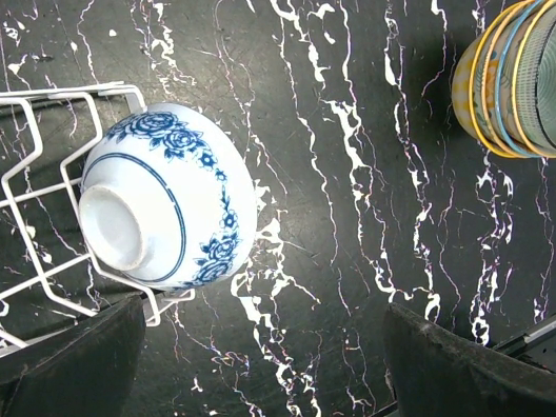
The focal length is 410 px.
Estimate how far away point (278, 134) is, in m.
0.335
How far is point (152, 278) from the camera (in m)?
0.236
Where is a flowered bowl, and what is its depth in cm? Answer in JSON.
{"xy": [170, 207], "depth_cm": 20.8}
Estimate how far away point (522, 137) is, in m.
0.311
